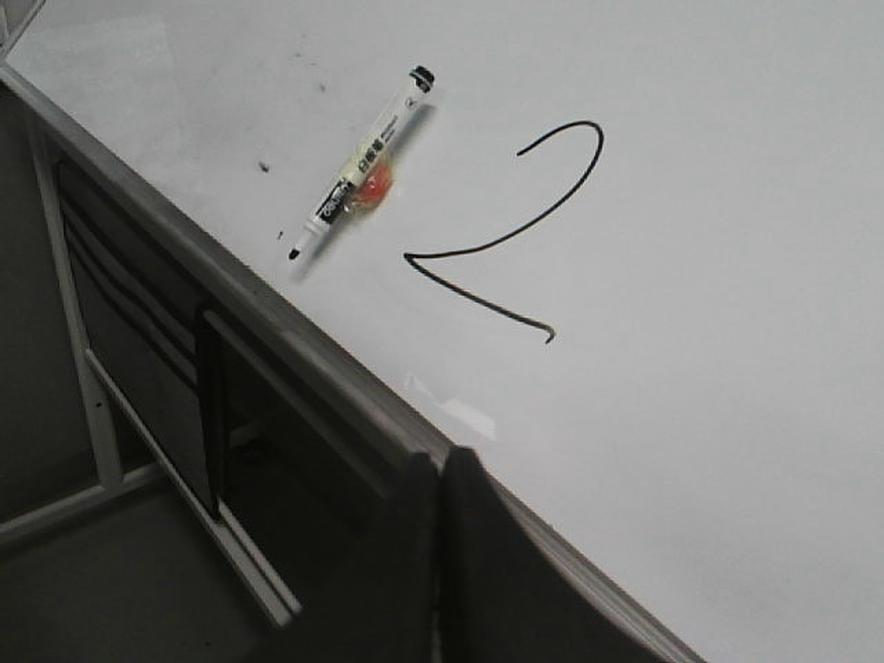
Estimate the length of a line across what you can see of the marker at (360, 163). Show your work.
True span ~ 13.7 cm
Edges: (292, 258), (429, 71)
Apparent span = sqrt((429 - 292)**2 + (258 - 71)**2) = 232 px
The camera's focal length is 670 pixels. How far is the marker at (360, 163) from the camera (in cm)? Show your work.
Distance = focal length * true span / apparent span = 670 * 13.7 / 232 = 39.6 cm
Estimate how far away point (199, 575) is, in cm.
121.0
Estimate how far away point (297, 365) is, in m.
0.397
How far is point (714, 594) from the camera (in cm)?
25.4
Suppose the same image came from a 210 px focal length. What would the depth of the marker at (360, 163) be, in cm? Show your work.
Distance = focal length * true span / apparent span = 210 * 13.7 / 232 = 12.4 cm
